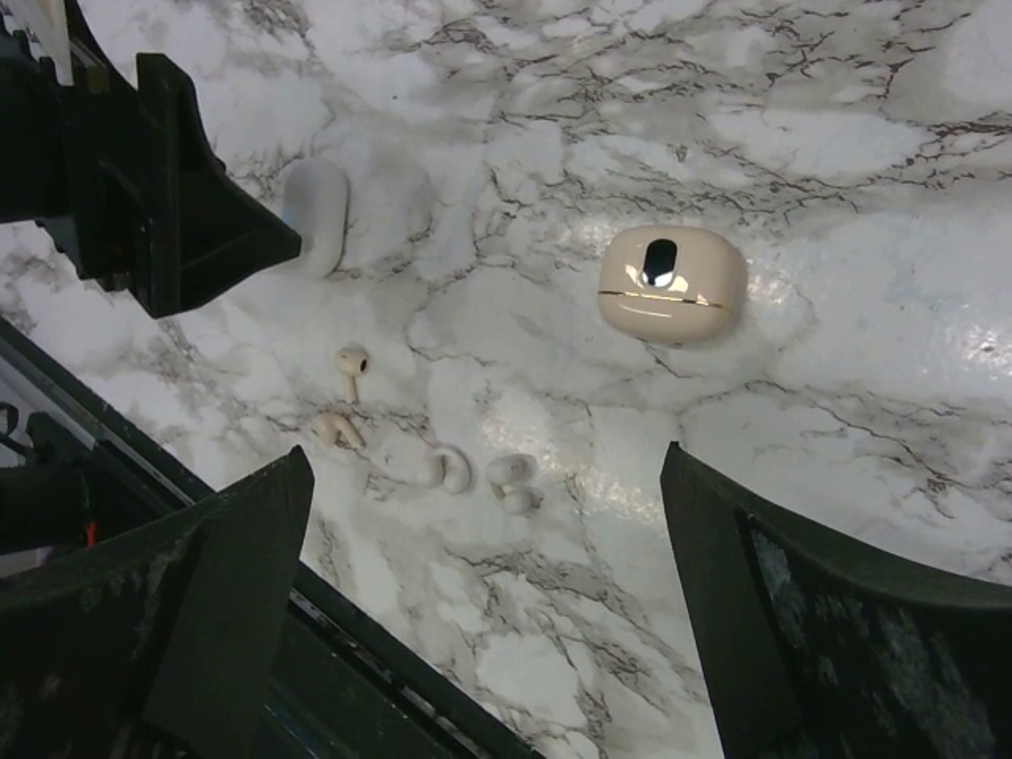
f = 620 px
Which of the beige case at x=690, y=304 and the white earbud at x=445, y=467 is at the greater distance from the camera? The white earbud
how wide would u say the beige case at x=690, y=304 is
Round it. 2 in
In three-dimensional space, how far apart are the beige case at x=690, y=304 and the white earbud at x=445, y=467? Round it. 6 in
